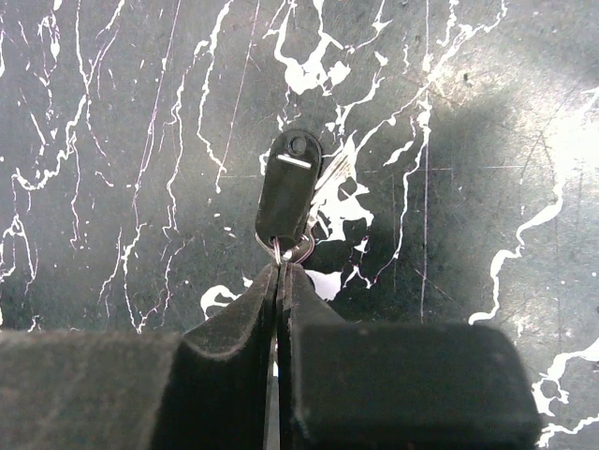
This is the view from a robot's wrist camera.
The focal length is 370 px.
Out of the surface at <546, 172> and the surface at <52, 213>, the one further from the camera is the surface at <52, 213>.
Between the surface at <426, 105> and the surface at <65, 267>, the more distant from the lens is the surface at <65, 267>.
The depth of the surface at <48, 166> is 0.202 m.
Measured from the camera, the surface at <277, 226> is 0.149 m away.
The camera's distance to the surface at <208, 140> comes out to 0.158 m.
